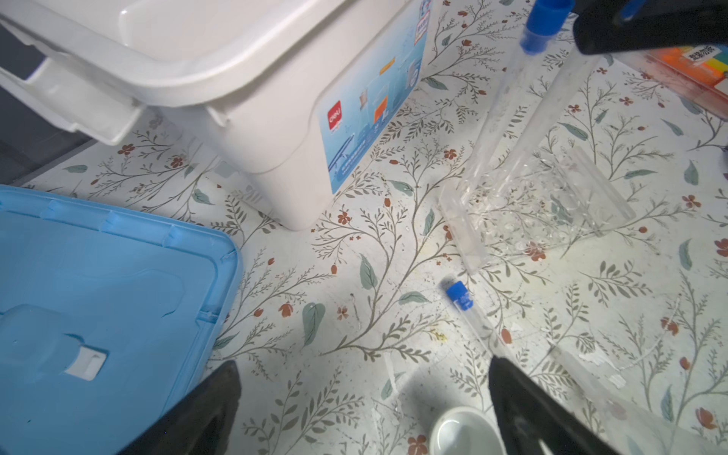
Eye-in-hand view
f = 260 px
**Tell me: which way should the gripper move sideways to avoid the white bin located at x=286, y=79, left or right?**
right

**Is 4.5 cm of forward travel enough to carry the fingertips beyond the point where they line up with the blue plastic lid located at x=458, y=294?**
no

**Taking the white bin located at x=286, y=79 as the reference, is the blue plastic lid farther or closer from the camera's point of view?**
farther

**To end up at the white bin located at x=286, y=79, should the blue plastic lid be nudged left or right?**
left

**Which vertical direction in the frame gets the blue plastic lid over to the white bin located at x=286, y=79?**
up

